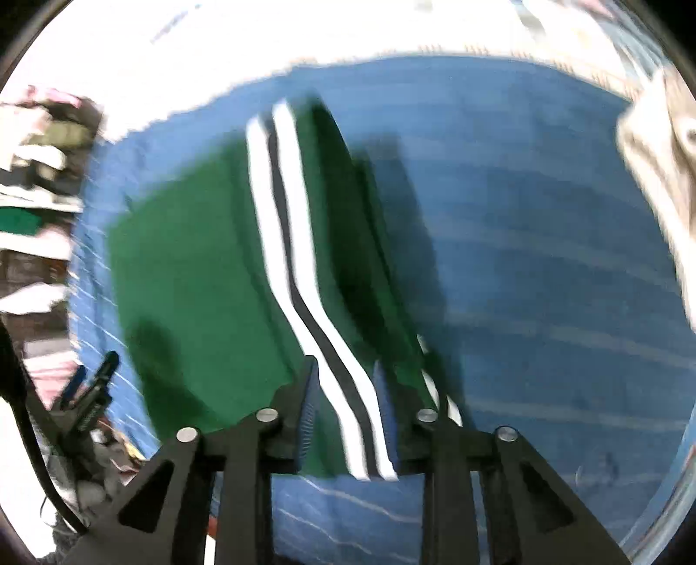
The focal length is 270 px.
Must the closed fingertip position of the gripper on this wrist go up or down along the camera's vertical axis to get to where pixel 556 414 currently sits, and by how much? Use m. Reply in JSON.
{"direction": "down", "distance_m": 0.051}

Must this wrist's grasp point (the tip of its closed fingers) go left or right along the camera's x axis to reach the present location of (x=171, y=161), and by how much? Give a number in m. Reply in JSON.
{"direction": "left", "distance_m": 0.277}

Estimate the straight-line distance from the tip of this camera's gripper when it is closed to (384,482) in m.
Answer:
0.14

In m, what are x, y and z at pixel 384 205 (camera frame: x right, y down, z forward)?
(0.026, -0.067, 0.188)

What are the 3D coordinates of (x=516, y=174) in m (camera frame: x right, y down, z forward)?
(0.123, -0.090, 0.153)

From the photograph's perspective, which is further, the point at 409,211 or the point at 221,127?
the point at 221,127

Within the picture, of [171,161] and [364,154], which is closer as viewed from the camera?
[364,154]

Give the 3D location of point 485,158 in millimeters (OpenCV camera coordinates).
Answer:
(101, -102, 160)

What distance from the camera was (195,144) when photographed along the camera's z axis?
28.1 centimetres

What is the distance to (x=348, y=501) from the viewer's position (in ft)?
0.65

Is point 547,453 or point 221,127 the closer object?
point 547,453

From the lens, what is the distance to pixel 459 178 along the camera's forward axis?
0.552 feet

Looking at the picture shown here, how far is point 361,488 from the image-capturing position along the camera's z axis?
0.19 meters

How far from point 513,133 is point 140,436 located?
667 mm

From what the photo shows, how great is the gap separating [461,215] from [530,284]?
0.07 m

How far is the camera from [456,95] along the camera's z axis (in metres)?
0.16

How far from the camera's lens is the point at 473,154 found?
163 mm

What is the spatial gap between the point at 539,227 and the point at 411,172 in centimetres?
10.3

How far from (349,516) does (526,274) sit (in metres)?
0.26

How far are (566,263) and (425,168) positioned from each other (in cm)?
12.6

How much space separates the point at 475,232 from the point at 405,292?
65 millimetres

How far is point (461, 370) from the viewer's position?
16.7cm

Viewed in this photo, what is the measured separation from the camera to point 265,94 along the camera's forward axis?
0.24m

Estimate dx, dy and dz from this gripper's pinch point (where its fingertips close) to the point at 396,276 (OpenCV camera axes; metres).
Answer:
(0.032, -0.051, 0.056)

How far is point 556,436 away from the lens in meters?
0.14
